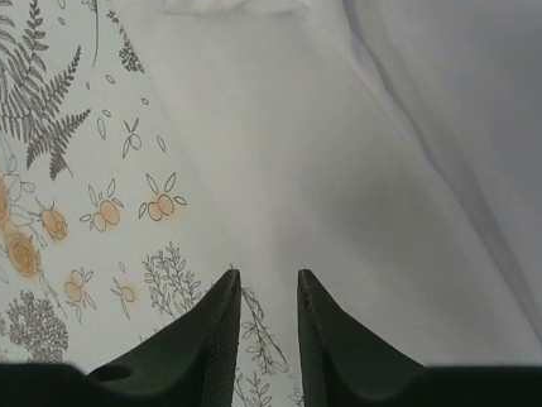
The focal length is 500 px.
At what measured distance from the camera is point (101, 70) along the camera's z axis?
22.3 cm

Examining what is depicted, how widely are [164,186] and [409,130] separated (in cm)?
11.1

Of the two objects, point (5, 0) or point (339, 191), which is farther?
point (5, 0)

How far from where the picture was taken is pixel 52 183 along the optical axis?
0.845 feet

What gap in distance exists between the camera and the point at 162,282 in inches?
9.37

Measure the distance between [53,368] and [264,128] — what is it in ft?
0.531

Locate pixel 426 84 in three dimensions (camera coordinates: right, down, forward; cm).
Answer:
(5.0, -3.8, 16.0)

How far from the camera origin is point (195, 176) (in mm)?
213

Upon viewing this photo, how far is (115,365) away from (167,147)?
0.485 feet

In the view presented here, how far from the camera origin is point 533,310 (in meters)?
0.160

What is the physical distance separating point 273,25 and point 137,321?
0.160m

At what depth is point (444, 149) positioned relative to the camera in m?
0.162

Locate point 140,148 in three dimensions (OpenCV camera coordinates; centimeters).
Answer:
(-5.8, -2.5, 22.3)

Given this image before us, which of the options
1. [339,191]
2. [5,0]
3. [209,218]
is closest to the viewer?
[339,191]

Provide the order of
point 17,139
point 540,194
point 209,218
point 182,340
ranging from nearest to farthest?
point 182,340 → point 540,194 → point 209,218 → point 17,139

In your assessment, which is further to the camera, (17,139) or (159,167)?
(17,139)

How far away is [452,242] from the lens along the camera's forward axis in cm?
16.7

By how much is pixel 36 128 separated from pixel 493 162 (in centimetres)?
21.5

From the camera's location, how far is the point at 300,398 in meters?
0.215

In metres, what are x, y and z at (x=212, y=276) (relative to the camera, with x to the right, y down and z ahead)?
(-0.026, 0.033, 0.222)

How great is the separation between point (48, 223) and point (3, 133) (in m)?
0.054

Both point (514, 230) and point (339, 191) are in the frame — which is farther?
point (339, 191)

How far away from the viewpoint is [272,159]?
0.193 meters
